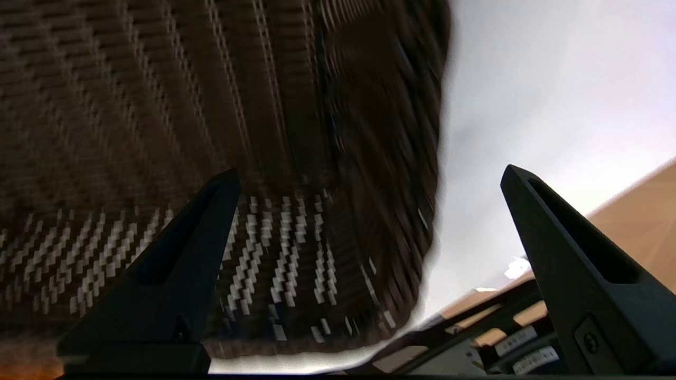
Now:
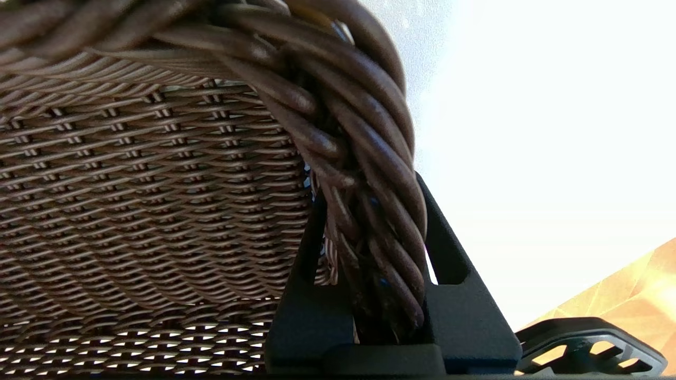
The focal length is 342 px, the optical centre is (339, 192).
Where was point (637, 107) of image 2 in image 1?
[623, 43]
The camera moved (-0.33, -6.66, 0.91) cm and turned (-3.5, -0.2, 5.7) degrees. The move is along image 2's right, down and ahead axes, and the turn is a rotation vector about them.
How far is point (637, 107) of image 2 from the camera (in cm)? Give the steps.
Same point in image 1: (623, 43)
Lens distortion: small
Corrected for the turn = (623, 43) rotated by (3.5, 0.2, -5.7) degrees = (616, -12)
Disparity in y = -12 - 107 = -119 px
Pixels from centre = -12 - 192 = -204 px
Depth = (focal length * move down - pixels from centre * move ahead) / disparity = (342 * (-6.66) - (-204) * 0.91) / (-119) = (-2277.72 - (-185.64)) / (-119) = -2092.08 / (-119) = 17.6 cm
